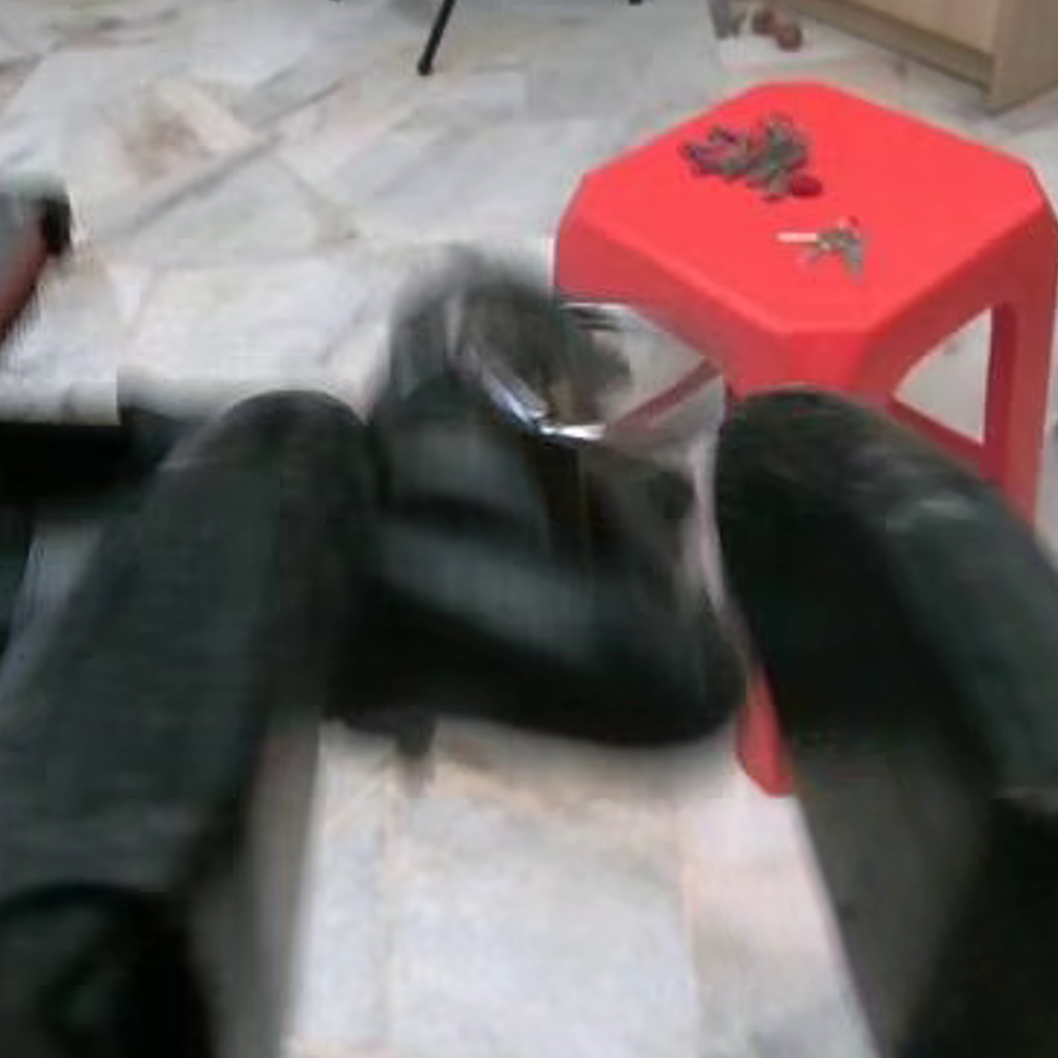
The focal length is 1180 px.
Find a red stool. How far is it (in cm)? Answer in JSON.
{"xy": [963, 240], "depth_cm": 75.9}
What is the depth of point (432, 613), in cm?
10.6
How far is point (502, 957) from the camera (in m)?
0.87
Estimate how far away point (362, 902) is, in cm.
91.3
